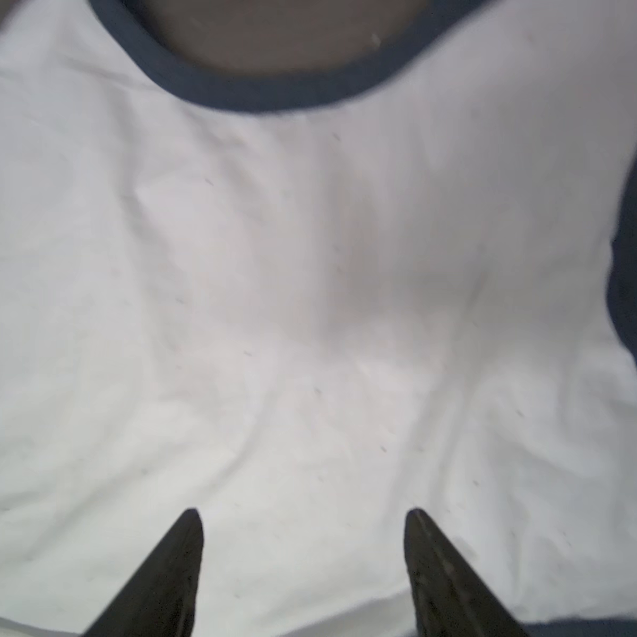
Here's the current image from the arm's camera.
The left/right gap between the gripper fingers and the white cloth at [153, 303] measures nine centimetres to the left.
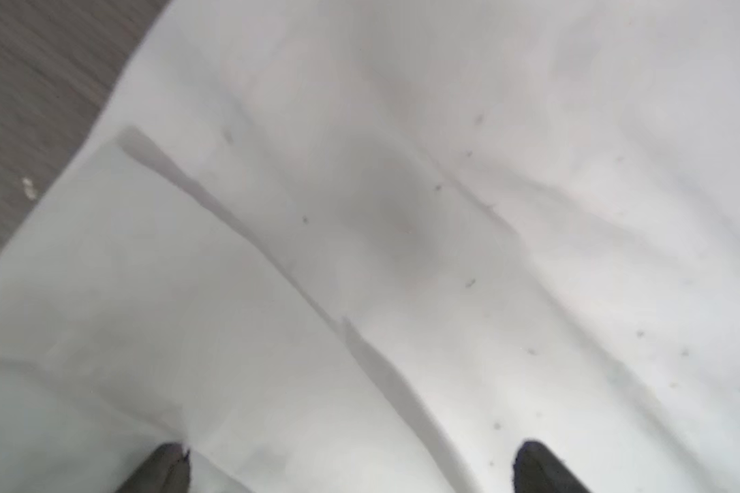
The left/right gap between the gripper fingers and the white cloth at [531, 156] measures six centimetres to the right.
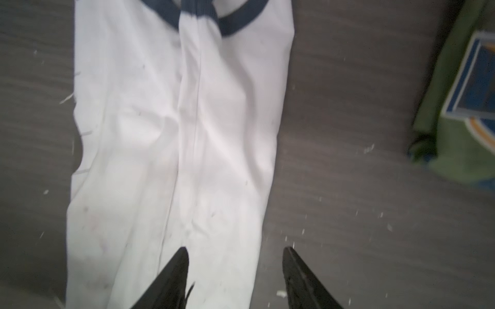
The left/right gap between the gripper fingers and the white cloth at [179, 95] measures six centimetres to the left.
